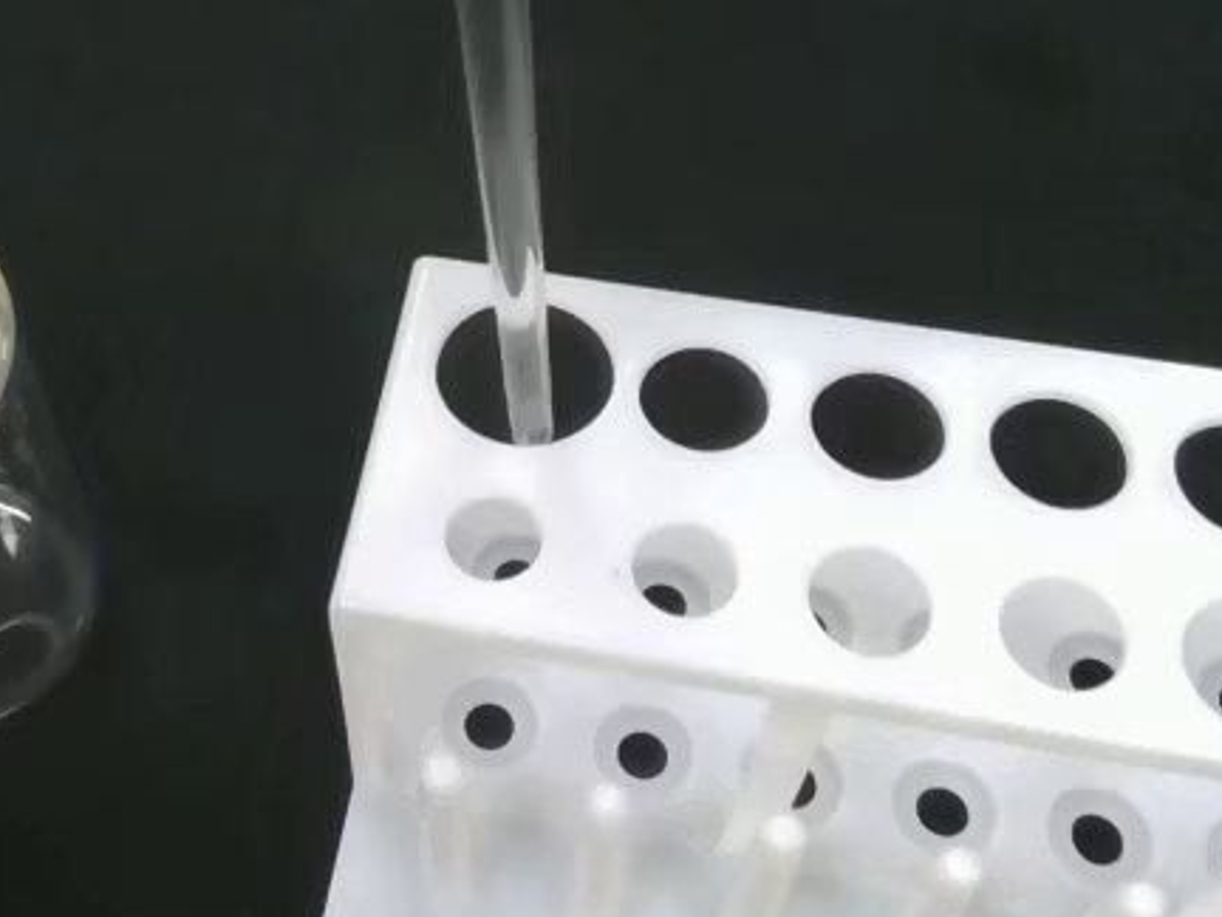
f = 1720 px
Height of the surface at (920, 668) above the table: 89 millimetres
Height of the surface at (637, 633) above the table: 88 millimetres
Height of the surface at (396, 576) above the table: 88 millimetres
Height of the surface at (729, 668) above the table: 88 millimetres
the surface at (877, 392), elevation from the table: 79 millimetres
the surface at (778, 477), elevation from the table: 88 millimetres
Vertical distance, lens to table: 338 millimetres
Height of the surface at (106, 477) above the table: 0 millimetres
